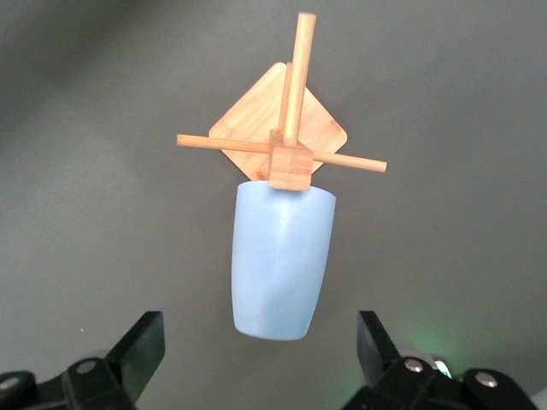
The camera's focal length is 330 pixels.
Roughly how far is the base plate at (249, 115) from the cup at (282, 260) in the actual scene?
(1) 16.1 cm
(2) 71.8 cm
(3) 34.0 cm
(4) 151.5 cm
(3) 34.0 cm
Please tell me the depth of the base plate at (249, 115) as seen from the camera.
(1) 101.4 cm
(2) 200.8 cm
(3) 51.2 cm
(3) 51.2 cm
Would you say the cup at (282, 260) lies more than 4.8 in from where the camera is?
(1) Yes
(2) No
(1) Yes
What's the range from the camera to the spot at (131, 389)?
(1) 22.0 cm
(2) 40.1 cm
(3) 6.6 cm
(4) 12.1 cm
(4) 12.1 cm
